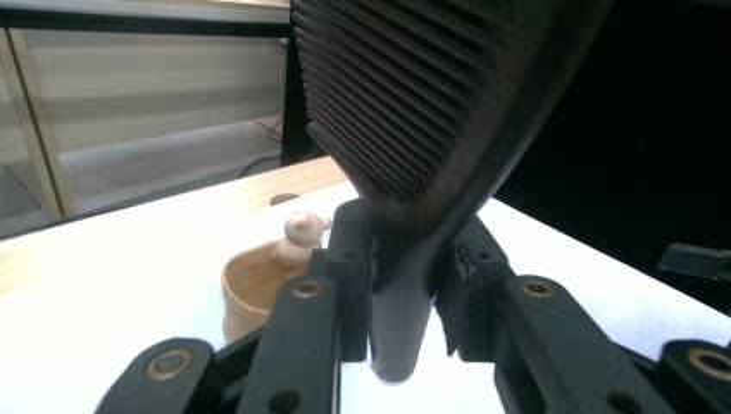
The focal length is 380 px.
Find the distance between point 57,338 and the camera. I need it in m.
0.256 m.
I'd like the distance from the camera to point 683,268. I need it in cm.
30.6 cm.
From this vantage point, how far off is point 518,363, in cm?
6.9 cm.
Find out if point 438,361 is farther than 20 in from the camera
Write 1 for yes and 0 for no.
0
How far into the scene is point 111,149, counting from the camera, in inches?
55.0 in.
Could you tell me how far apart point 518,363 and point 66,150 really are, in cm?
153.7 cm.
